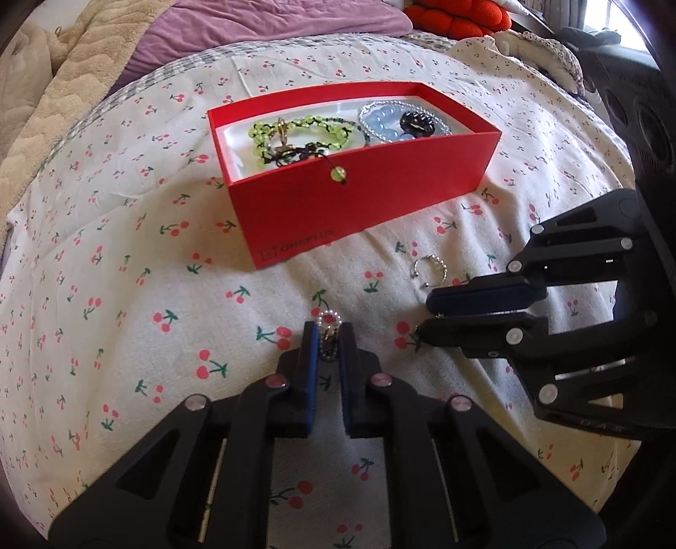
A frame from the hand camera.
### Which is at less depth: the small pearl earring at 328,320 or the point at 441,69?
the small pearl earring at 328,320

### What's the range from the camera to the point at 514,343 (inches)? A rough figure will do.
3in

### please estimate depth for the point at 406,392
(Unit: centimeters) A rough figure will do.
7cm

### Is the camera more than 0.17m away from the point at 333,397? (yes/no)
no

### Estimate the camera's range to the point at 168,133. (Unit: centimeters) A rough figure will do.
21cm

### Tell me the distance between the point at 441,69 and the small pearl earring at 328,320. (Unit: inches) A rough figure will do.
19in

